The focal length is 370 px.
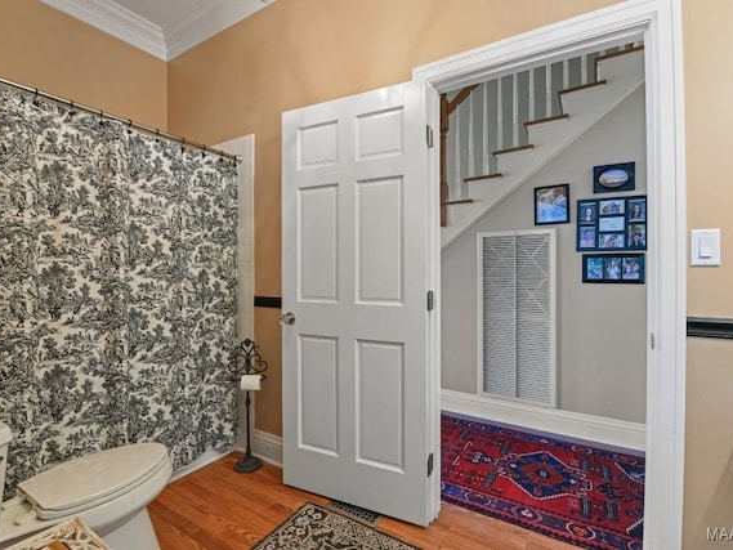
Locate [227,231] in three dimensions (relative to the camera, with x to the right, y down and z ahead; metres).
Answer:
(-0.87, -0.27, 2.36)

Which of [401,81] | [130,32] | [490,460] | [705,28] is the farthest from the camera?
[130,32]

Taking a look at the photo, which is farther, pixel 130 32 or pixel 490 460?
pixel 130 32

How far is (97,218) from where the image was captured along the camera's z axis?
175 cm

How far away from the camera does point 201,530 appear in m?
1.71

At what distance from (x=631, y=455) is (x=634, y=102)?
224 centimetres

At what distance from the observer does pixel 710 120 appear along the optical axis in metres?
1.22

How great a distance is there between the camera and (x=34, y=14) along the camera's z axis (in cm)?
231

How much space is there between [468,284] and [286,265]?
1575mm

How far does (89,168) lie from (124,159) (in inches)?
6.1

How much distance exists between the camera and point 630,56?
2168mm

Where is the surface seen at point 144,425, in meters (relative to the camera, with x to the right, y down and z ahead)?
(-1.12, 0.76, 1.92)

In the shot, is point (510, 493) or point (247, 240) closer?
point (510, 493)

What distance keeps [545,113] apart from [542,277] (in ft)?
4.07

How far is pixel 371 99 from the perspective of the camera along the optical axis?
1785 mm

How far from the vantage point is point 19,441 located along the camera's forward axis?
150 centimetres

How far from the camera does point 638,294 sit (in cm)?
235

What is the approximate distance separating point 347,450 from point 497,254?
1.82 m

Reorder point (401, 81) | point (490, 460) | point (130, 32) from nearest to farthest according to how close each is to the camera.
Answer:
1. point (401, 81)
2. point (490, 460)
3. point (130, 32)

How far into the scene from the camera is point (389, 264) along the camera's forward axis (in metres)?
1.76

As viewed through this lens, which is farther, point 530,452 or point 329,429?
point 530,452

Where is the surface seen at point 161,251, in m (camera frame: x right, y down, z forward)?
(-1.08, -0.12, 2.00)

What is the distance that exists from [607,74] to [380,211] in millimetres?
1792
